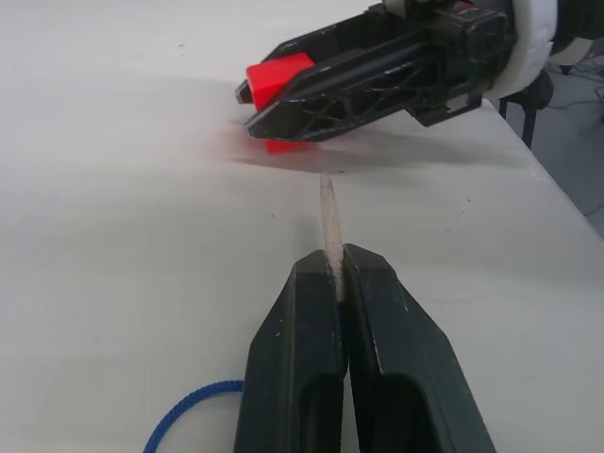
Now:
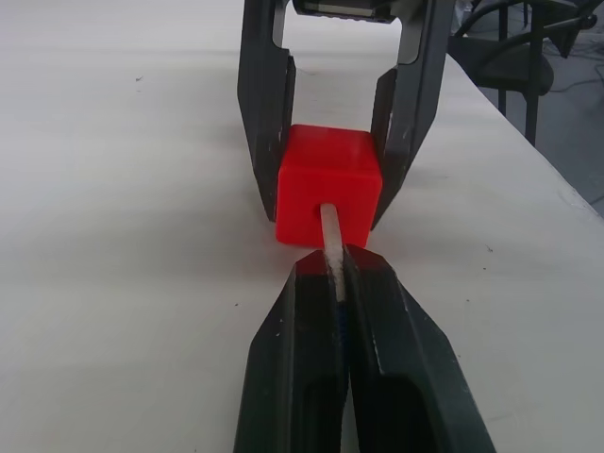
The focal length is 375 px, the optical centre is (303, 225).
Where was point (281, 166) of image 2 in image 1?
moved
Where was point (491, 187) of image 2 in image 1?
[478, 174]
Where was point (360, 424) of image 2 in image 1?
on the gripper
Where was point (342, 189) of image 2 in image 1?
moved
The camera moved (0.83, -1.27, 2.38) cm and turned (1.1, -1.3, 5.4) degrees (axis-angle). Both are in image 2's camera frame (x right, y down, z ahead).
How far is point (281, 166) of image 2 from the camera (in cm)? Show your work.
In image 1: it moved, so can't triangulate
Depth by eye ≈ 10.2 cm
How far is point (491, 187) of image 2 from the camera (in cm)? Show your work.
In image 1: (478, 174)
Lens distortion: small
Corrected for the turn = (478, 174) rotated by (-1.1, 1.3, -5.4) degrees = (483, 164)
Shift in y = 164 - 187 = -23 px
Pixels from centre = 164 - 225 = -61 px
Depth = (focal length * move down - pixels from centre * move ahead) / shift = (375 * (-1.27) - (-61) * 2.38) / (-23) = (-476.25 - (-145.18)) / (-23) = -331.07 / (-23) = 14.4 cm
